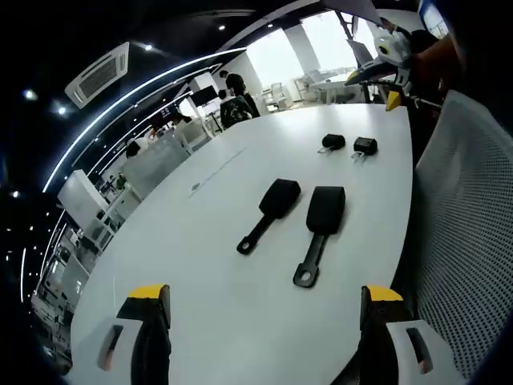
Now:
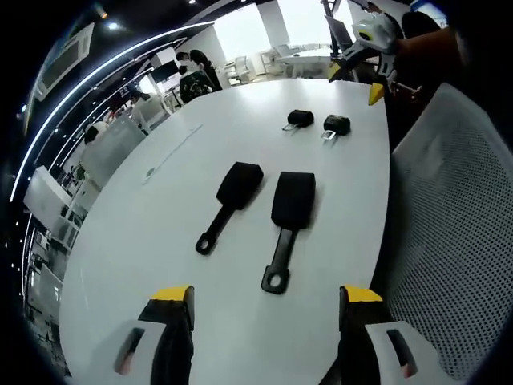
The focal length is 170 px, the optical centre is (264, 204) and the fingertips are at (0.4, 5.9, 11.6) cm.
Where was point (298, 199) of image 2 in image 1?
[330, 208]
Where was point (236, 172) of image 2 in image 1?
[276, 187]
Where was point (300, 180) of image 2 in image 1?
[332, 192]
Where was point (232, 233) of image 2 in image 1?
[272, 237]
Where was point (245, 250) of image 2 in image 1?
[282, 251]
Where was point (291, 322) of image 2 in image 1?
[317, 315]
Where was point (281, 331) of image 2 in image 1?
[307, 322]
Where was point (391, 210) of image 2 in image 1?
[414, 218]
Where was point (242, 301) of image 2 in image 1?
[274, 294]
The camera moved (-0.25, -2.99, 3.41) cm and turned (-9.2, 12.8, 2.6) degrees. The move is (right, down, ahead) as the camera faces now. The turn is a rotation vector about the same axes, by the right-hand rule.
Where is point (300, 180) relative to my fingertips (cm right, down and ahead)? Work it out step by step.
In image 1: (332, 192)
Lens distortion: small
Corrected for the turn = (332, 192) rotated by (9.2, -12.8, -2.6) degrees = (291, 163)
Parallax in y = 163 − 180 = -17 px
Pixels from centre = 163 − 204 = -41 px
Depth = (focal length × move down − pixels from centre × move ahead) / parallax = (170 × (-2.99) − (-41) × 3.41) / (-17) = (-508.3 − (-139.81)) / (-17) = -368.49 / (-17) = 21.7 cm
Right of the camera ≈ 4.7 cm
Down from the camera ≈ -3.2 cm
From the fingertips = (right, down, depth) − fingertips = (4.7, -3.2, 21.7) − (0.4, 5.9, 11.6) = (4.3, -9.1, 10.1) cm
Is that point where the fingertips would close? no
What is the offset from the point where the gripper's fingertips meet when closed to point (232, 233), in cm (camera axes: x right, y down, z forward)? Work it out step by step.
In image 1: (272, 237)
Lens distortion: small
Corrected for the turn = (272, 237) rotated by (9.2, -12.8, -2.6) degrees = (235, 210)
Parallax in y = 210 − 233 = -23 px
Pixels from centre = 210 − 204 = 6 px
Depth = (focal length × move down − pixels from centre × move ahead) / parallax = (170 × (-2.99) − 6 × 3.41) / (-23) = (-508.3 − 20.46) / (-23) = -528.76 / (-23) = 23.0 cm
Right of the camera = (x − centre x) × depth / focal length = (232 − 264) × 23.0 / 170 = -4.3 cm
Down from the camera = (y − centre y) × depth / focal length = (233 − 204) × 23.0 / 170 = 3.9 cm
From the fingertips = (right, down, depth) − fingertips = (-4.3, 3.9, 23.0) − (0.4, 5.9, 11.6) = (-4.7, -2.0, 11.4) cm
Is that point where the fingertips would close? no
